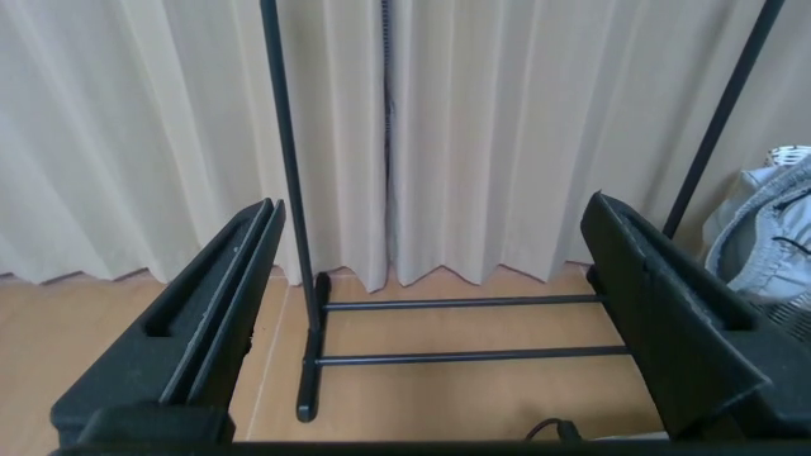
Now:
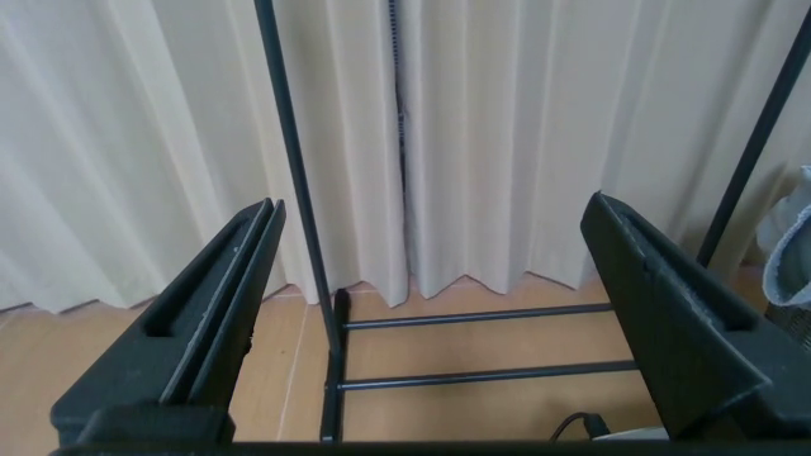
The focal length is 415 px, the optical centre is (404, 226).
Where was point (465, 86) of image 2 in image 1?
[449, 84]
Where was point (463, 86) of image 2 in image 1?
[447, 84]
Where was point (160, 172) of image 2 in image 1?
[154, 149]
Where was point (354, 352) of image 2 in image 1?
[332, 331]
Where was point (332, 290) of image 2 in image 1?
[314, 274]
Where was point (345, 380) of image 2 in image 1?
[322, 356]
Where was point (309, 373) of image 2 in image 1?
[289, 349]
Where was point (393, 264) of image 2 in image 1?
[374, 249]
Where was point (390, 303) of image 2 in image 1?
[369, 288]
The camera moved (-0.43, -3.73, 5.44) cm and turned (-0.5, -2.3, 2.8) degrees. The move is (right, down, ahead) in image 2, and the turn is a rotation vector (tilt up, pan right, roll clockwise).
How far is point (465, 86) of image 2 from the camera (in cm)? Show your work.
In image 1: (449, 84)
Lens distortion: small
With the camera's turn undone = (449, 84) rotated by (0.5, 2.3, -2.8) degrees = (459, 77)
Parallax in y = 77 − 86 = -9 px, too small to triangulate
Estimated depth ≈ 81.5 cm
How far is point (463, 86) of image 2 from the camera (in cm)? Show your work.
In image 1: (447, 84)
Lens distortion: small
With the camera's turn undone = (447, 84) rotated by (0.5, 2.3, -2.8) degrees = (457, 77)
Parallax in y = 77 − 86 = -9 px, too small to triangulate
Estimated depth ≈ 81.4 cm
